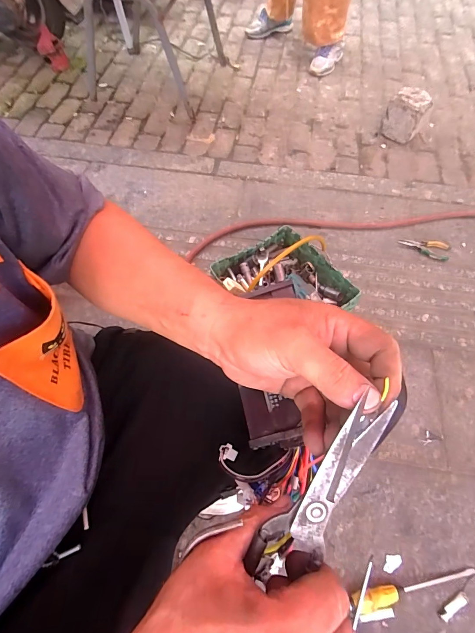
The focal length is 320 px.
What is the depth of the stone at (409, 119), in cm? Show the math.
Opposite edges: (417, 87), (396, 143)
Real size across the view ~ 24.1 cm
Size in the image = sqrt((417 - 396)**2 + (143 - 87)**2) = 60 px
Distance from the camera = focal length * real size / size in the image = 320 * 24.1 / 60 = 128.5 cm
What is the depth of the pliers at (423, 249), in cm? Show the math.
Opposite edges: (398, 242), (450, 252)
Real size across the view ~ 17.2 cm
Size in the image = sqrt((450 - 398)**2 + (252 - 242)**2) = 53 px
Distance from the camera = focal length * real size / size in the image = 320 * 17.2 / 53 = 103.8 cm
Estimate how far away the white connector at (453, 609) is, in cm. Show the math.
Opposite edges: (441, 619), (466, 595)
Real size across the view ~ 6.6 cm
Size in the image = sqrt((466 - 441)**2 + (619 - 595)**2) = 35 px
Distance from the camera = focal length * real size / size in the image = 320 * 6.6 / 35 = 60.3 cm
